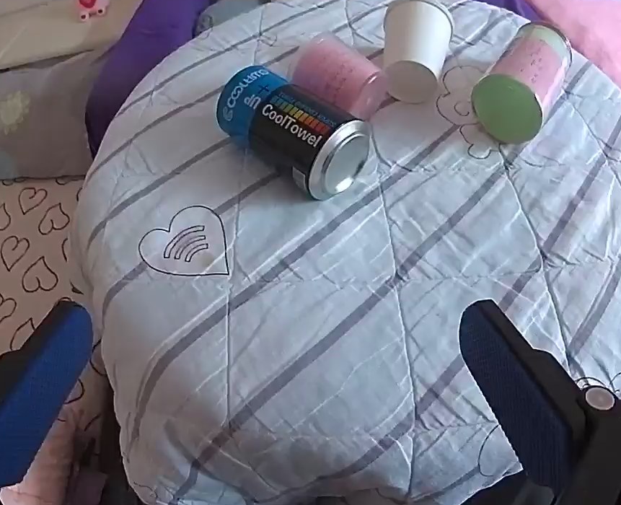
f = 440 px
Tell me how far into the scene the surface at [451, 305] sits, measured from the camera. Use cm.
The camera is 27.7 cm from the surface at [451, 305].
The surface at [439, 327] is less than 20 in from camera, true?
Yes
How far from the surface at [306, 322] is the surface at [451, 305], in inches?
approx 3.7 in
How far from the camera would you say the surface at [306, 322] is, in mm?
It's about 276 mm away.
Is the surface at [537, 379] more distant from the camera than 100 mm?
No
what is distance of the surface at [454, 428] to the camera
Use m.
0.236 m, roughly.
